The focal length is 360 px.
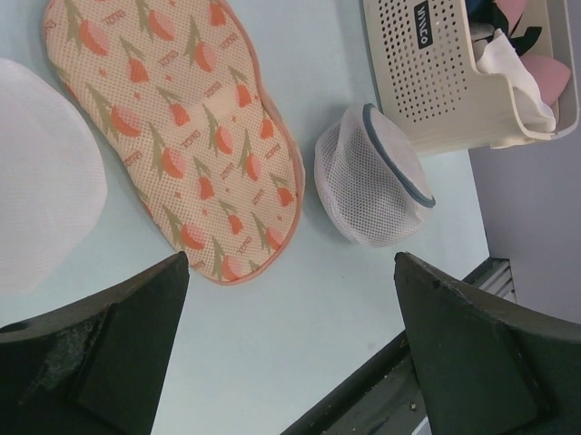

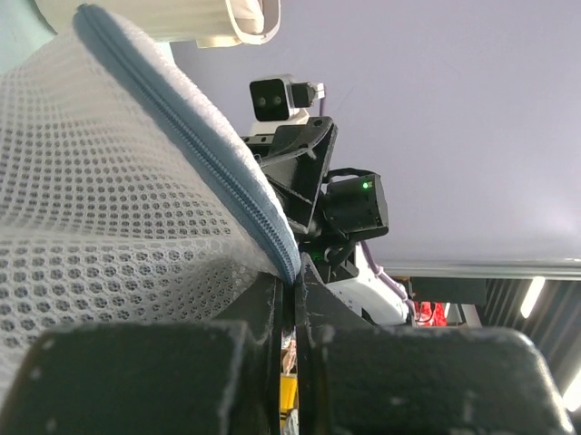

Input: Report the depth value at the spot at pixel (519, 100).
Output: Depth: 0.621m.
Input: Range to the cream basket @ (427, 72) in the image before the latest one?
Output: Approximately 0.484m.
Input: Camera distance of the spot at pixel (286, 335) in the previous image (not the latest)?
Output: 0.436m from the camera.
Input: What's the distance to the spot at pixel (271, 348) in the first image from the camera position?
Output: 0.422m or so.
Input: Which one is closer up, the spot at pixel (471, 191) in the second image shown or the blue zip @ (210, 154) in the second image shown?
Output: The blue zip @ (210, 154) in the second image shown is closer to the camera.
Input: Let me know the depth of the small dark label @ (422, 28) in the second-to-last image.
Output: Around 0.473m.
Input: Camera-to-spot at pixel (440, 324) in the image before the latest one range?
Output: It's 0.103m away.
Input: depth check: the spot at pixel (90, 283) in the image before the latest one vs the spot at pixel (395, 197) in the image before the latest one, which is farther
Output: Looks like the spot at pixel (395, 197) in the image before the latest one.
